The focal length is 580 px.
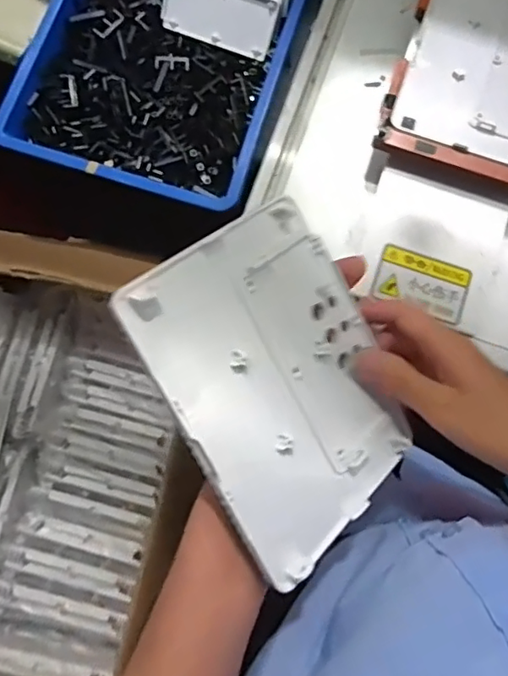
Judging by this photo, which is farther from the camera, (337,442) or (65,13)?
(65,13)

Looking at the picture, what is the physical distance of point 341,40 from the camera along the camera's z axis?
0.535m

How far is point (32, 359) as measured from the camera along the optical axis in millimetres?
820

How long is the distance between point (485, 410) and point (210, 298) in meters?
0.177

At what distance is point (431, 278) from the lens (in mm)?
497

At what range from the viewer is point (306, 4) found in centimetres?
60.6

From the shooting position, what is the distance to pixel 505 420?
0.348 metres

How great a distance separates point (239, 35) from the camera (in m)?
0.640

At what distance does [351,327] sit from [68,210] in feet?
3.211

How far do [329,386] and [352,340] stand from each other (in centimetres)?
3.4

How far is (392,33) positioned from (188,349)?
418 millimetres

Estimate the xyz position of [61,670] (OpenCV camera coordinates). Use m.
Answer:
(-0.211, 0.362, 0.764)

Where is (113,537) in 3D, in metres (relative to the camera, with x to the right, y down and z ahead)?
(-0.169, 0.236, 0.800)

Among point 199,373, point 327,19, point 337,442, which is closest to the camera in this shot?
point 199,373

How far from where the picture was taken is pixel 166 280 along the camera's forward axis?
0.307m

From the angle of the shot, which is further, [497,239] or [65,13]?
[65,13]

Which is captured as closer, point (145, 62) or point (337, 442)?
point (337, 442)

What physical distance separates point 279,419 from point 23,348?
0.574 m

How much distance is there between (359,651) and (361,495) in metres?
0.106

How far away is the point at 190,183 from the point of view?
2.178ft

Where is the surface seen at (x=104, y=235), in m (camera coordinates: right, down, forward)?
(-0.321, -0.230, 1.267)

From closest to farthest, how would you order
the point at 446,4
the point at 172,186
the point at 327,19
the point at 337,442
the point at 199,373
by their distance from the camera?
the point at 199,373
the point at 337,442
the point at 446,4
the point at 327,19
the point at 172,186

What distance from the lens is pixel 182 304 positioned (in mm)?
313
